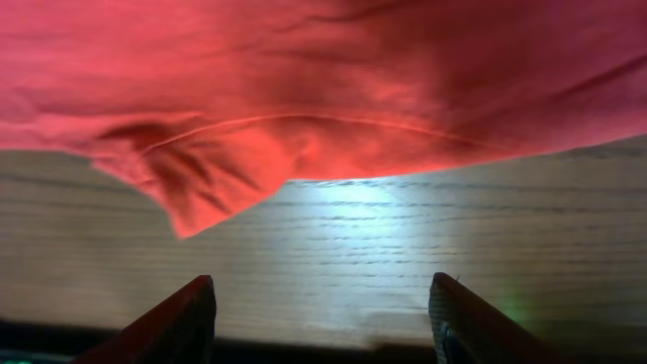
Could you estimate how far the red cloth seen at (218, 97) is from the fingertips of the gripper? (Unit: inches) 3 in.
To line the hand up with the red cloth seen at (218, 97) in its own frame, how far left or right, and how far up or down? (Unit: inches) Left 2 in and up 2 in.
